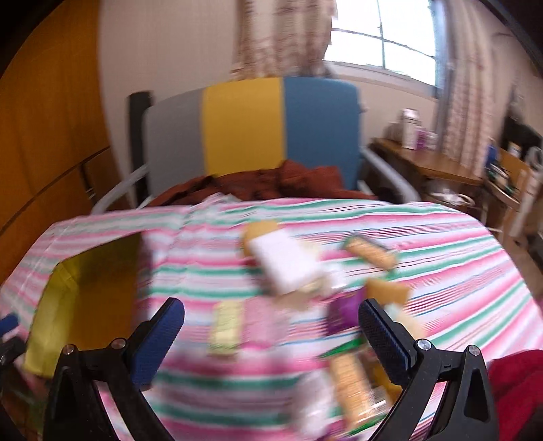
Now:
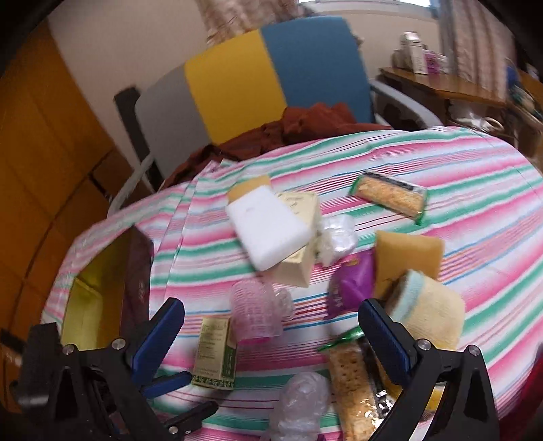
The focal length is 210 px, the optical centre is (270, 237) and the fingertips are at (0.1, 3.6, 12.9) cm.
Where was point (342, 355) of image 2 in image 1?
[342, 361]
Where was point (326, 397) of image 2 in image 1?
[332, 393]
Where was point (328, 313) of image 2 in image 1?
[327, 331]
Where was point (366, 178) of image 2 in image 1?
[356, 238]
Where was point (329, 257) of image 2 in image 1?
[329, 291]
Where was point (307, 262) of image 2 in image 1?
[310, 293]
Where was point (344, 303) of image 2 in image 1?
[342, 323]
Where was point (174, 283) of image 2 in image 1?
[183, 295]
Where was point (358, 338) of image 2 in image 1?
[352, 350]
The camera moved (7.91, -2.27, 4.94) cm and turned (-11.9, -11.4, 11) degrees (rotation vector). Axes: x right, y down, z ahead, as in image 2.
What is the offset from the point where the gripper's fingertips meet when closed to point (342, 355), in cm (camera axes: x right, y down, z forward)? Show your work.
Same point in image 1: (342, 361)
Lens distortion: too large to triangulate
Depth ≈ 14.4 cm
Right of the camera ≈ 5.9 cm
Down from the camera ≈ 9.6 cm
From the fingertips = (right, down, depth) - fingertips = (5.9, 9.6, 14.4) - (0.1, 3.6, 12.9) = (5.8, 6.0, 1.5) cm
Between the fingers? no
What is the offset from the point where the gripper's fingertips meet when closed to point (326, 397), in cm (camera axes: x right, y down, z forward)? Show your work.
Same point in image 1: (332, 393)
Lens distortion: significant, but it mostly cancels in the depth
Corrected for the turn = (332, 393) rotated by (11.9, 11.4, -11) degrees = (395, 327)
Disparity in y = 327 - 397 = -70 px
Pixels from centre = 327 - 237 = 90 px
Depth = (focal length * move down - pixels from centre * move ahead) / disparity = (210 * (-2.27) - 90 * 4.94) / (-70) = (-476.7 - 444.6) / (-70) = -921.3 / (-70) = 13.2 cm
Right of the camera ≈ 4.7 cm
Down from the camera ≈ 13.3 cm
From the fingertips = (right, down, depth) - fingertips = (4.7, 13.3, 13.2) - (0.1, 3.6, 12.9) = (4.6, 9.7, 0.3) cm
Between the fingers? no
